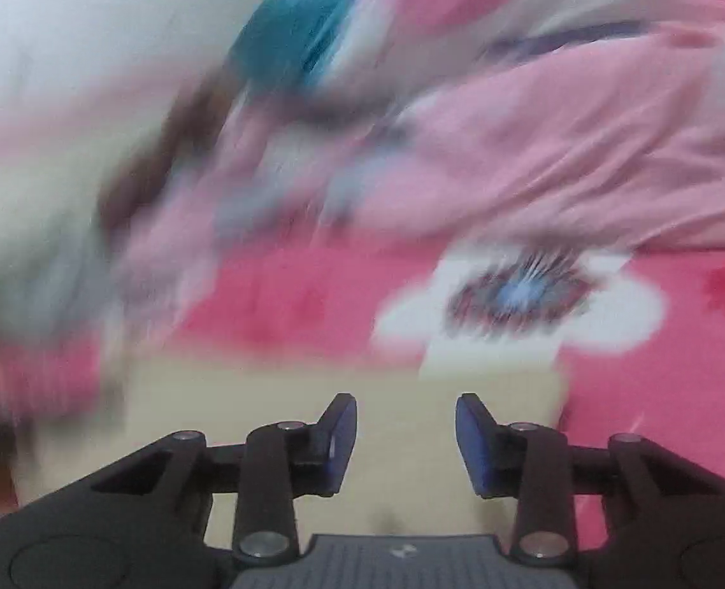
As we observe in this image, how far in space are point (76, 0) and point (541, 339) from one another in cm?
172.3

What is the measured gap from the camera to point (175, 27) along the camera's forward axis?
30.79 inches

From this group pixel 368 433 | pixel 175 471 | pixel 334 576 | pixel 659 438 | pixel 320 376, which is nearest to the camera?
pixel 334 576

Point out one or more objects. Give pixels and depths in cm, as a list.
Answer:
- beige garment [395, 404]: 20.6 cm

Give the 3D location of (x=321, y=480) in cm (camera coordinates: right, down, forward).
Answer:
(-0.9, 3.9, 9.4)

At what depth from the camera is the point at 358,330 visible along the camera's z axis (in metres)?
0.267

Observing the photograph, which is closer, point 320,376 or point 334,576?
point 334,576

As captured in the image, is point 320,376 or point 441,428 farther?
point 320,376

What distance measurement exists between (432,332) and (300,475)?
0.511 feet

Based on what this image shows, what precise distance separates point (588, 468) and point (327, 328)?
0.689 ft

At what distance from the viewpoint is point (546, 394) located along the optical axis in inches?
7.03

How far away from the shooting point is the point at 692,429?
0.132 meters

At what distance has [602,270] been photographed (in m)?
0.228

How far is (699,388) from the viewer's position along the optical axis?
0.474 ft

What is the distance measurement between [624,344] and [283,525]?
171 millimetres

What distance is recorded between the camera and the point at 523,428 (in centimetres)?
9.5

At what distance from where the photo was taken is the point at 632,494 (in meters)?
0.062

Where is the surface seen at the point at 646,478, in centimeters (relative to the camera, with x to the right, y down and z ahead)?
(4.7, 3.2, 6.6)
